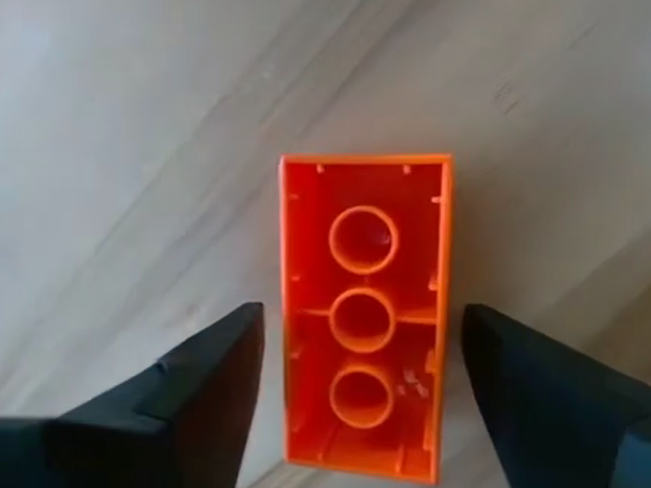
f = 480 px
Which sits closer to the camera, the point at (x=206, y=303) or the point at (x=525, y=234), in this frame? The point at (x=525, y=234).
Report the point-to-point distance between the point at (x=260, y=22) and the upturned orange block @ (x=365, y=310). 7.0 cm.
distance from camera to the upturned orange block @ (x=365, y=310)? 9.5 cm.
